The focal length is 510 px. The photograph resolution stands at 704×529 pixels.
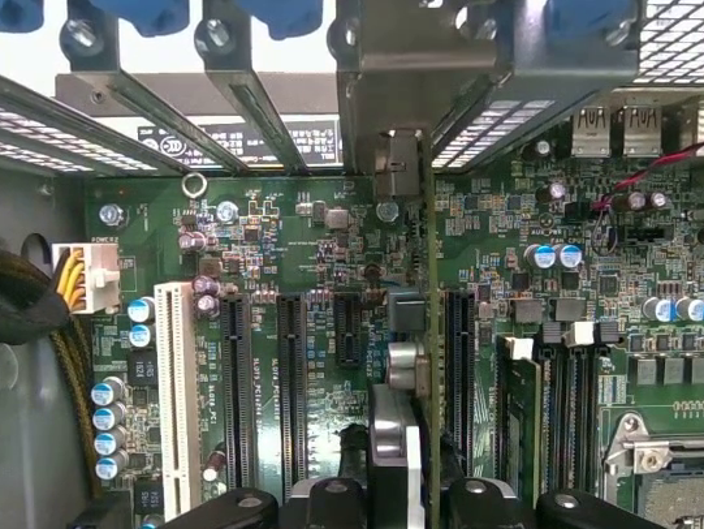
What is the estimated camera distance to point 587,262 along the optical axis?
18.8 cm

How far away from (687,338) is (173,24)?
0.200 m

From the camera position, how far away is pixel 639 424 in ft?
0.621

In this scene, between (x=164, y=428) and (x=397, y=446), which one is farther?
(x=164, y=428)

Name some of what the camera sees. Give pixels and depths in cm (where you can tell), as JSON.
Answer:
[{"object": "gpu", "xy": [428, 356]}, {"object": "motherboard", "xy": [577, 292], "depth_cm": 18.9}]

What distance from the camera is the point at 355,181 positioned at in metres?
0.187

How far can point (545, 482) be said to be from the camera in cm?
18.9

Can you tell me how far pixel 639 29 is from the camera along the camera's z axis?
0.260 feet

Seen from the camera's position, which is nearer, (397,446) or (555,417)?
(397,446)

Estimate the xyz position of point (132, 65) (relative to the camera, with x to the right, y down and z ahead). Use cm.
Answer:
(-3.5, -3.1, 8.2)

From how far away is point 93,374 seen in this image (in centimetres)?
18.8

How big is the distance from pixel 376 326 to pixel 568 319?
0.230 ft

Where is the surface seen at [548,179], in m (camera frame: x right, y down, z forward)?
(0.072, -0.031, 0.187)

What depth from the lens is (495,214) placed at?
0.617 feet

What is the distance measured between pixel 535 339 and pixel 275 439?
0.334 ft

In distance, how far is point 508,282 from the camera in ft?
0.618

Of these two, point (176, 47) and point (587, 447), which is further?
point (587, 447)

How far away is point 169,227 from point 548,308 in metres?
0.143
